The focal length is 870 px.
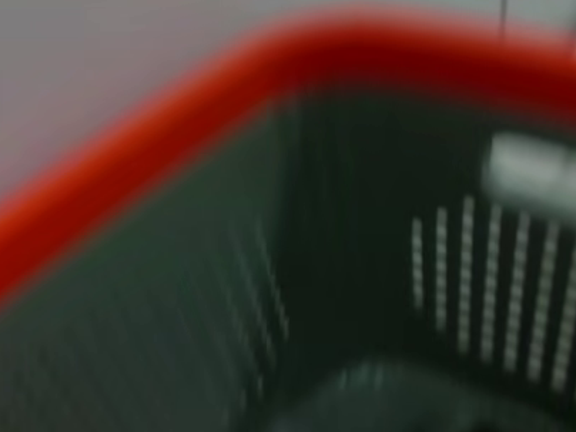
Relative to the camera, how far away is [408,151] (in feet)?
1.005

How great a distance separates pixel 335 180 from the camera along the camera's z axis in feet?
1.061

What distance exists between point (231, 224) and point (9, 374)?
0.303ft

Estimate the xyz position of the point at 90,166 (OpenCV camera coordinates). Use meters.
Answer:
(-0.056, -0.014, 0.246)

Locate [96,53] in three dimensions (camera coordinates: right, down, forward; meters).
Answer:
(-0.057, -0.048, 0.257)

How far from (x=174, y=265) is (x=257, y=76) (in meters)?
0.069

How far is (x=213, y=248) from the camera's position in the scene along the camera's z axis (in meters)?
0.301

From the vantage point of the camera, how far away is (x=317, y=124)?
12.01 inches

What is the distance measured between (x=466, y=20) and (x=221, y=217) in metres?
0.216

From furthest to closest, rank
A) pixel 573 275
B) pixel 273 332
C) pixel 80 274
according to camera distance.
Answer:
pixel 273 332, pixel 573 275, pixel 80 274

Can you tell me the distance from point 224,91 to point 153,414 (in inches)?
4.88

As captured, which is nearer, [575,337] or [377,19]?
[377,19]

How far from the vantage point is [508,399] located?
0.374 meters

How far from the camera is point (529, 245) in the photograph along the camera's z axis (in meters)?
0.311

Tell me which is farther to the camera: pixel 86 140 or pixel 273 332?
pixel 273 332

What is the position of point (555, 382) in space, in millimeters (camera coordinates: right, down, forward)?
(107, 67, 352)

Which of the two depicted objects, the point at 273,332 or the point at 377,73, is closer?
the point at 377,73

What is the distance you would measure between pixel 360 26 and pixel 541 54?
5.8 cm

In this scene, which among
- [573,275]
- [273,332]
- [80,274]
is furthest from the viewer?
[273,332]

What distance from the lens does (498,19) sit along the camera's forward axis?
1.593 ft

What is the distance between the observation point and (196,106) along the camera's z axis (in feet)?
0.877

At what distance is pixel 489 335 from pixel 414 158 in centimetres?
9.3

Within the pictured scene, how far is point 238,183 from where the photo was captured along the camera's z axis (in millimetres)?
297
